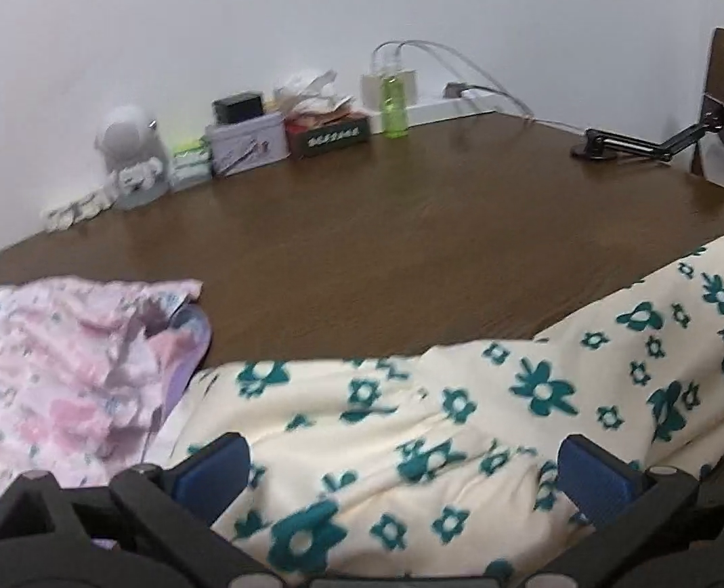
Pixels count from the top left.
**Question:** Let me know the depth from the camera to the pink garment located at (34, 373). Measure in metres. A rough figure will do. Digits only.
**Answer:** 0.24

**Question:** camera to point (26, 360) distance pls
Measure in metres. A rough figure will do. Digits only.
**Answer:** 0.25

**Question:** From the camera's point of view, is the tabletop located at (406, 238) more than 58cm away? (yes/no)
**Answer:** no

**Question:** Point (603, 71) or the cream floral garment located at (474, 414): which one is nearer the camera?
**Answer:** cream floral garment located at (474, 414)

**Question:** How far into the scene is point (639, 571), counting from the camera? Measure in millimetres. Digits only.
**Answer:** 56

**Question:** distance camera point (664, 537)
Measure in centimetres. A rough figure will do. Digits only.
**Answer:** 7

